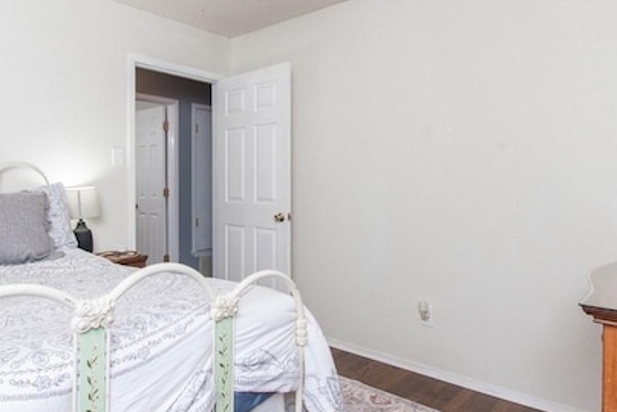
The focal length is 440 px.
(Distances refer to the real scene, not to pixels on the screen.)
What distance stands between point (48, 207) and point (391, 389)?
2.18 m

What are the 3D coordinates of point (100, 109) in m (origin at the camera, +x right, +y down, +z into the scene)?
(-1.44, -0.66, 2.89)

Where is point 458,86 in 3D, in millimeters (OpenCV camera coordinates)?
(886, -722, 2671)

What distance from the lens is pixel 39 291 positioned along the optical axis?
88 centimetres

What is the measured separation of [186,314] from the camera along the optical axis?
128 centimetres

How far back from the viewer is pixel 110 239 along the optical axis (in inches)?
119

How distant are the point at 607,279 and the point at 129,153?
280 cm

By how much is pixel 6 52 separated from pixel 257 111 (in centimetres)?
171

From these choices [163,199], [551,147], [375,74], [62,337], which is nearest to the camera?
[62,337]

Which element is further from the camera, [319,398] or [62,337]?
[319,398]

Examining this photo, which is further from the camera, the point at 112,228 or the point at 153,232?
the point at 153,232

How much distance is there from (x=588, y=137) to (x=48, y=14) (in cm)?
315

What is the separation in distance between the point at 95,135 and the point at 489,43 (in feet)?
8.34

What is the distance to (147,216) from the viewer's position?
5.15 meters

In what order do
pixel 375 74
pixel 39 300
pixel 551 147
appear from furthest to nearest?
1. pixel 375 74
2. pixel 551 147
3. pixel 39 300

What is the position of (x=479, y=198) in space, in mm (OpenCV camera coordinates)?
(973, -57, 2646)

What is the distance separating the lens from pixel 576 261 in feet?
7.78

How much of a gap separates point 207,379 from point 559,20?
2.39m

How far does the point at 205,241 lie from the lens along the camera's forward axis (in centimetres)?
534

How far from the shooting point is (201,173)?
5.18 metres

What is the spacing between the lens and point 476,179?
2.65 metres

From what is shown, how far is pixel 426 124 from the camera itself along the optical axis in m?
2.80

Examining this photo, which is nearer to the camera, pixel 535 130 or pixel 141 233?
pixel 535 130
